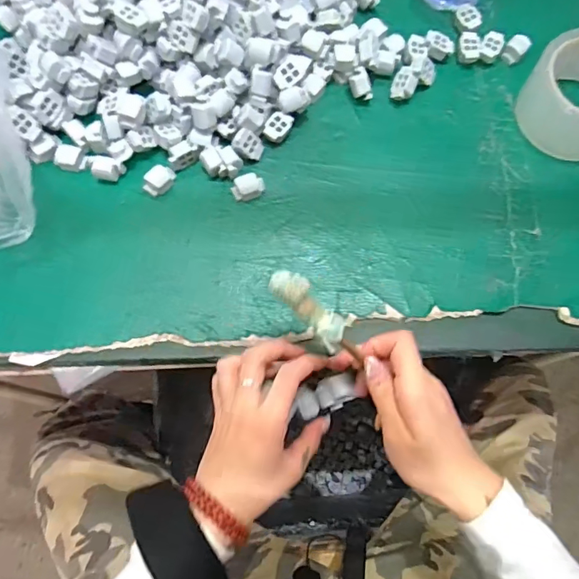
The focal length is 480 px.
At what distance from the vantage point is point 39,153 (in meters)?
0.425

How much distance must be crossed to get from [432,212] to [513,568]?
28.0 cm

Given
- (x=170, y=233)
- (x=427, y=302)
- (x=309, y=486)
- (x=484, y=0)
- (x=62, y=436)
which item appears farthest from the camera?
(x=309, y=486)

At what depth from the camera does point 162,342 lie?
1.260ft

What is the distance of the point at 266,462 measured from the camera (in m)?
0.324

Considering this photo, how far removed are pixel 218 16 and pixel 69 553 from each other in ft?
1.877

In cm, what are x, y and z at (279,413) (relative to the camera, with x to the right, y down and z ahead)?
(-0.7, 8.9, 33.0)

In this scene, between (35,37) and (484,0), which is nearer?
(35,37)

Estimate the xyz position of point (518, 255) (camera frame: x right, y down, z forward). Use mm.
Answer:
(196, -28, 403)

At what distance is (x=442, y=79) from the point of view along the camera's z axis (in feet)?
1.506

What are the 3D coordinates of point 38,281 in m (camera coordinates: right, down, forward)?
(-0.221, -0.005, 0.433)

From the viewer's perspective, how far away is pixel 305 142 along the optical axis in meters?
0.441

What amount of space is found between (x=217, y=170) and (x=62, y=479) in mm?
434

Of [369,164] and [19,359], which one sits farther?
[369,164]

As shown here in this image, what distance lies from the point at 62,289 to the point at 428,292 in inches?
12.64

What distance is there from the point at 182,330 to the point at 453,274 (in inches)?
9.01

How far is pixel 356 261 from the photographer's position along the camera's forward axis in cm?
39.9

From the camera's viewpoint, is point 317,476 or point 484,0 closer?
point 484,0

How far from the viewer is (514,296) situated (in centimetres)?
39.1

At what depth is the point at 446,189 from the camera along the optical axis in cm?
42.6

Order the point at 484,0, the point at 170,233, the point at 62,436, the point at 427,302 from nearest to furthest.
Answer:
the point at 427,302 < the point at 170,233 < the point at 484,0 < the point at 62,436

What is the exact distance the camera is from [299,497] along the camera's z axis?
1.050 meters

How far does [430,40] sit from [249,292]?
28.9 centimetres
